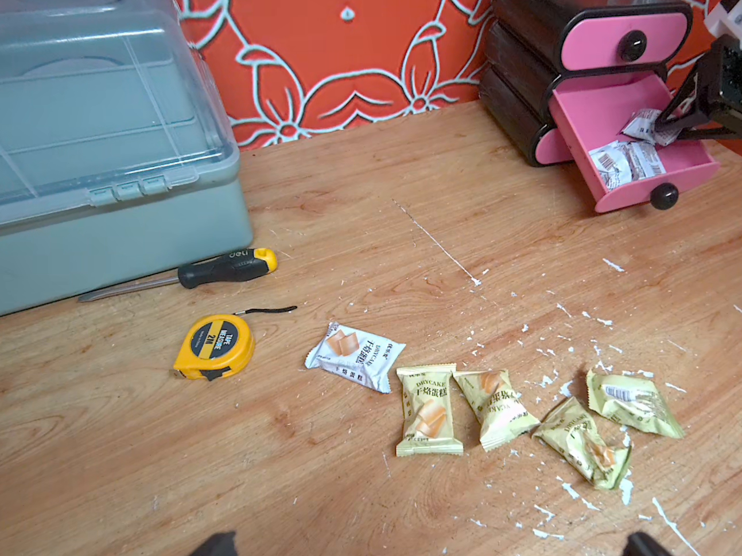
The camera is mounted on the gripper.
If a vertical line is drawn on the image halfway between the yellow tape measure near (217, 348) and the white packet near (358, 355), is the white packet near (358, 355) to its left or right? Right.
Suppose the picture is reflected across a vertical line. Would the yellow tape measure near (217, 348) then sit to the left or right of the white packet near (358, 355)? Right.
